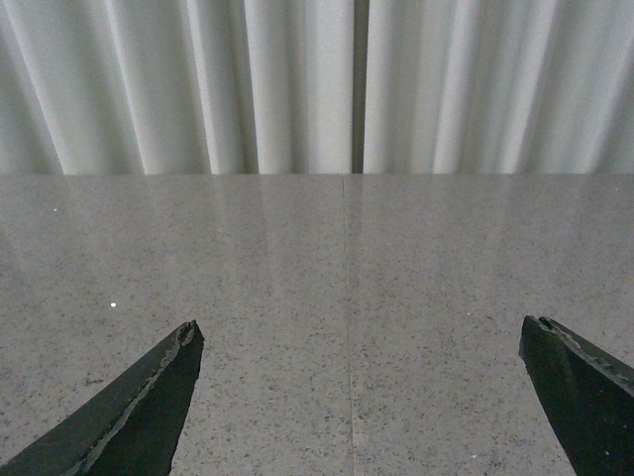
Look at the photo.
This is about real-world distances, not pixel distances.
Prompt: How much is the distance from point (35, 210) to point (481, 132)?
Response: Best guess: 68.8 centimetres.

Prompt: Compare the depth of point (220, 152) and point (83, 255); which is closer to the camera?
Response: Point (83, 255) is the nearer one.

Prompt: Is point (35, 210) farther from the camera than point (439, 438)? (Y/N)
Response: Y

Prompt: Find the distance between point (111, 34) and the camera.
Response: That's 56.3 centimetres.

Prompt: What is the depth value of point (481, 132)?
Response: It's 65.0 centimetres away.

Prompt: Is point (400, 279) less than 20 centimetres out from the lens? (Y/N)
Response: N

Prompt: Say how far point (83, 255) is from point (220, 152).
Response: Looks like 29.2 centimetres.

